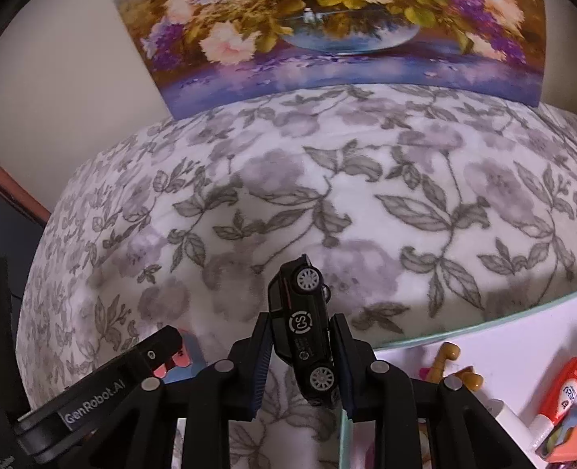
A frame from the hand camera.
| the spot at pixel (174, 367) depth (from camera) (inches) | 5.7 |
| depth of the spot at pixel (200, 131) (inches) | 12.6 |
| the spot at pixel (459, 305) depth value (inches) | 5.1 |
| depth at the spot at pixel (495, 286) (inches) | 4.9 |
